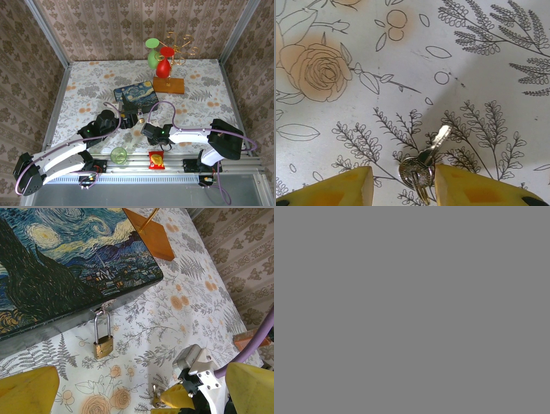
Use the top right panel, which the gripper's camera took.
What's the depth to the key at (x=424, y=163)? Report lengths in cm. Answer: Around 9.8 centimeters.
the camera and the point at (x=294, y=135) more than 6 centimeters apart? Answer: Yes.
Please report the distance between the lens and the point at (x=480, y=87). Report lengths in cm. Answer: About 9.4 centimeters.
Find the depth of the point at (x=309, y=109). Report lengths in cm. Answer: It's roughly 9.7 centimeters from the lens.
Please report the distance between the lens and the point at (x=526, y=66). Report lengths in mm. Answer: Approximately 93 millimeters.
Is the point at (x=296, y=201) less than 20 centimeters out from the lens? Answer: Yes.
